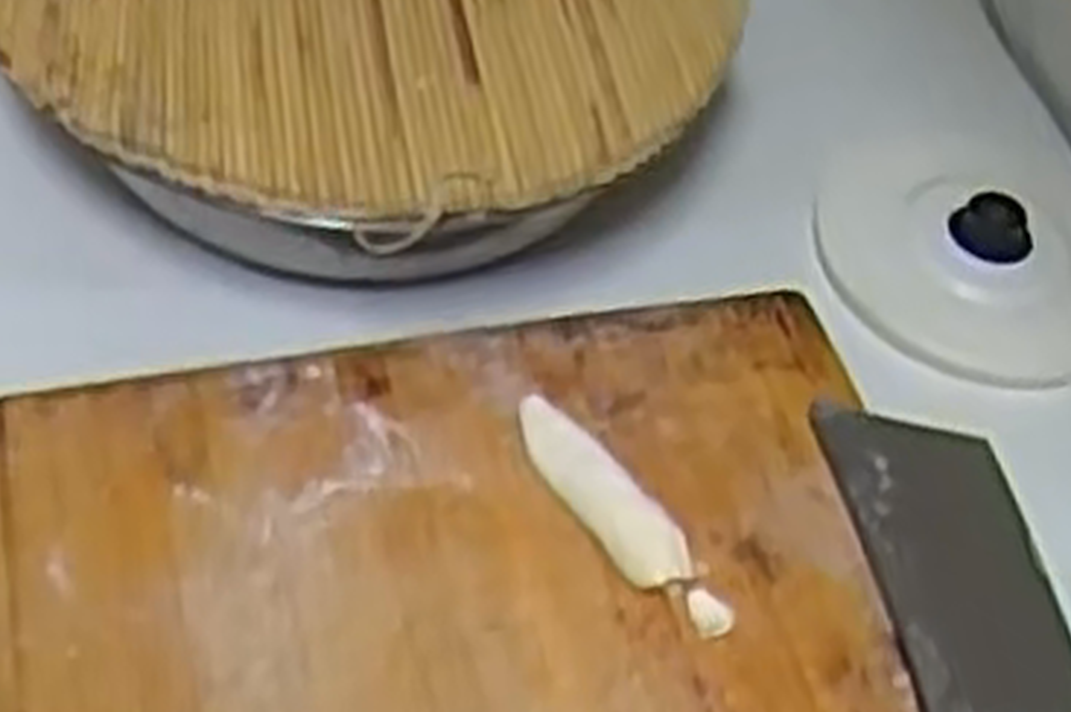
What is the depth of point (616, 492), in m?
0.647
